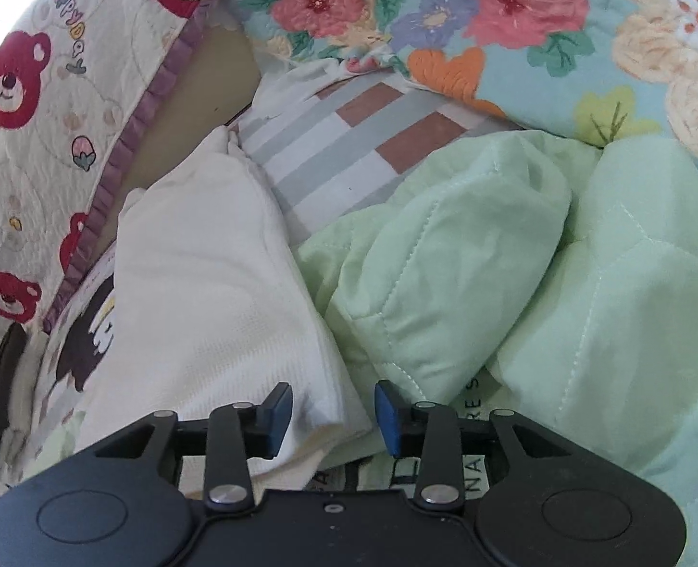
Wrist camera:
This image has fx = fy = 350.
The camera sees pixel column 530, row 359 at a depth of 0.12 metres.
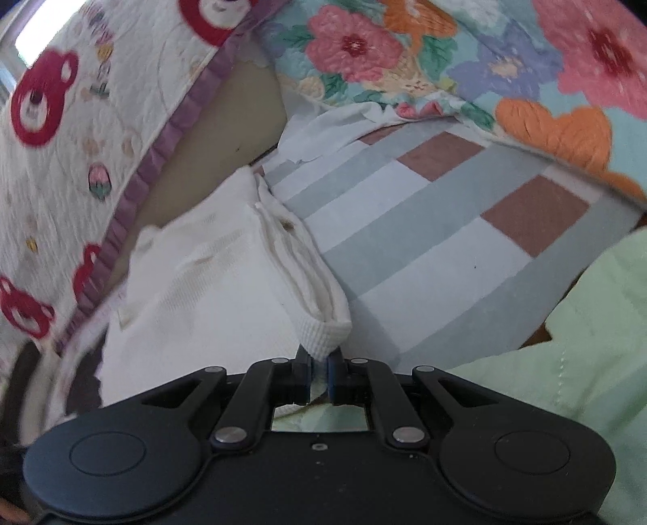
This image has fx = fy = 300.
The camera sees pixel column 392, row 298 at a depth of 0.19 metres.
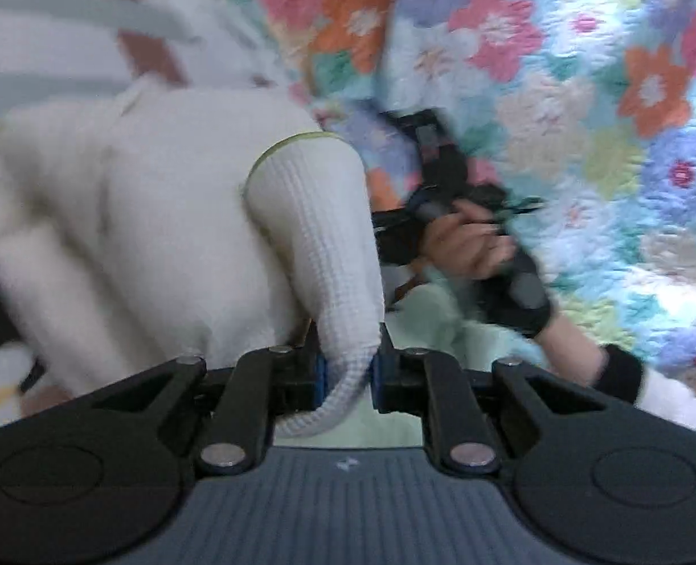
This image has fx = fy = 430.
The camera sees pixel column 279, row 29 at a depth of 0.55 metres.
